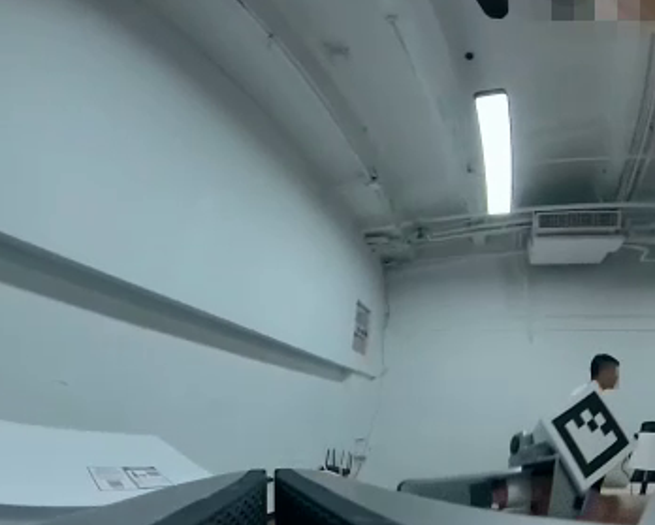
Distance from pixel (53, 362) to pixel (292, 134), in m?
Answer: Approx. 2.275 m
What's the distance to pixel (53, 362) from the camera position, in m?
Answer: Approx. 0.779 m
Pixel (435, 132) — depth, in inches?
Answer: Approx. 96.1 in
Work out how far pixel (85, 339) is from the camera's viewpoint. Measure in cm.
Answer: Approx. 92.4 cm
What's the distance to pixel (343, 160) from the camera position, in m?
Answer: Approx. 2.594 m
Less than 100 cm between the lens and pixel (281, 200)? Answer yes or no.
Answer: No
